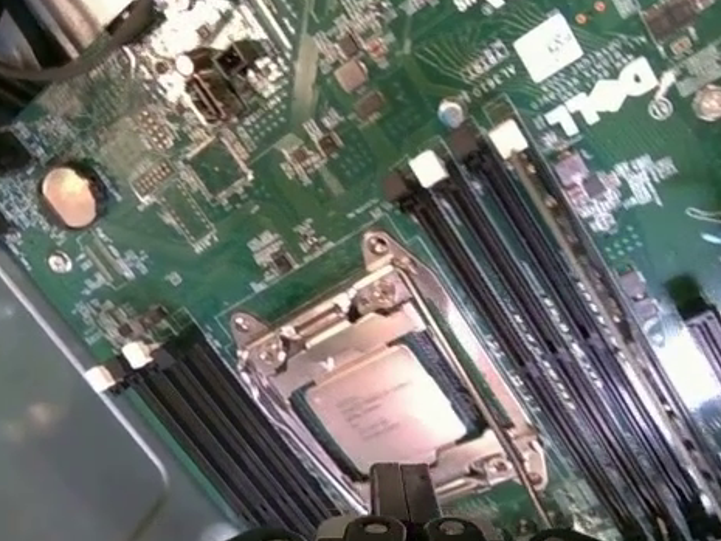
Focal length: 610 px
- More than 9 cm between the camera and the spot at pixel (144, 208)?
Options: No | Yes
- Yes
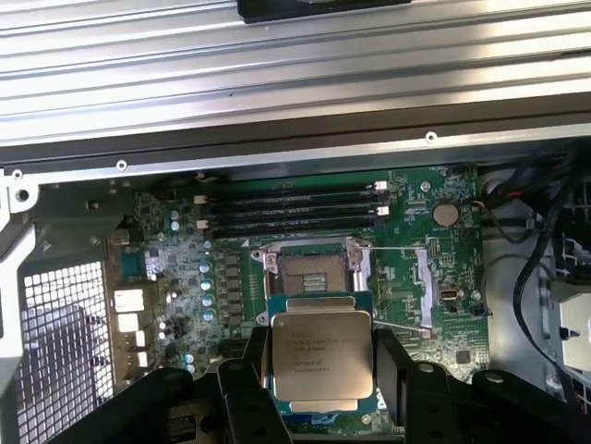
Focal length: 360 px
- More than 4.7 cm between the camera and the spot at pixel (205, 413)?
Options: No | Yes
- Yes
